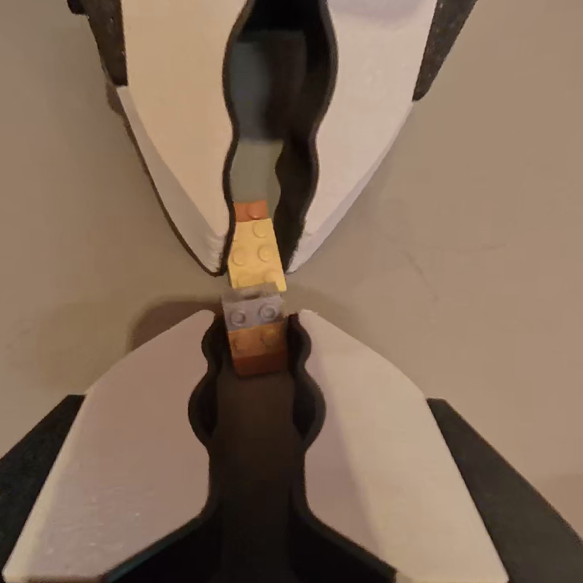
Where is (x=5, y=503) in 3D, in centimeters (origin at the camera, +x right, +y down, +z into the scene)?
(-4.3, 3.2, 6.6)

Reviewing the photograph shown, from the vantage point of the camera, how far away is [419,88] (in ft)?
0.405

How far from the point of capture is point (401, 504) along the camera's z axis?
7.1cm

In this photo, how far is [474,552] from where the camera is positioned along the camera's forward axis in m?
0.065

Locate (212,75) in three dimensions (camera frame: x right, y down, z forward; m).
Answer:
(-0.018, -0.046, 0.111)

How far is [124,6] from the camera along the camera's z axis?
0.101 metres

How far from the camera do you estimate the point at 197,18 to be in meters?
0.105

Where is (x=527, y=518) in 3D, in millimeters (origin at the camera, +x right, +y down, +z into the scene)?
(36, 35, 71)

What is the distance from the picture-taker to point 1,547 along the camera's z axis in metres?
0.059

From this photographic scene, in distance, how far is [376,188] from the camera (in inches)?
6.51

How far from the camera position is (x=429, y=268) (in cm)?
15.7

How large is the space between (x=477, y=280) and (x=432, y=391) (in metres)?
0.039

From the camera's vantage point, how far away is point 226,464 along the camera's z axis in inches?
5.28

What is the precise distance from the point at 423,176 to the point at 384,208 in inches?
0.69
